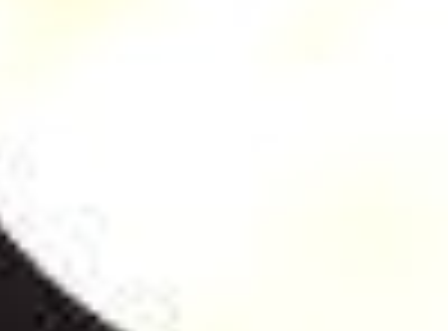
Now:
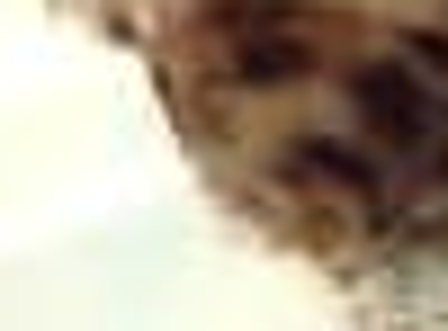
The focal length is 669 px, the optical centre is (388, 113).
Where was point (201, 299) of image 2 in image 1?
out of view
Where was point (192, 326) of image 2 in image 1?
out of view
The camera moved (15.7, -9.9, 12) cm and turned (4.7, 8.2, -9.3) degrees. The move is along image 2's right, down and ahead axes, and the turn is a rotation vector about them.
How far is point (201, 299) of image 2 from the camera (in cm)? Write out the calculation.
Match in image 1: out of view, so can't triangulate
Depth: about 15.1 cm
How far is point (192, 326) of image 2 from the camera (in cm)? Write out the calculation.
Match in image 1: out of view, so can't triangulate
Depth: about 15.2 cm
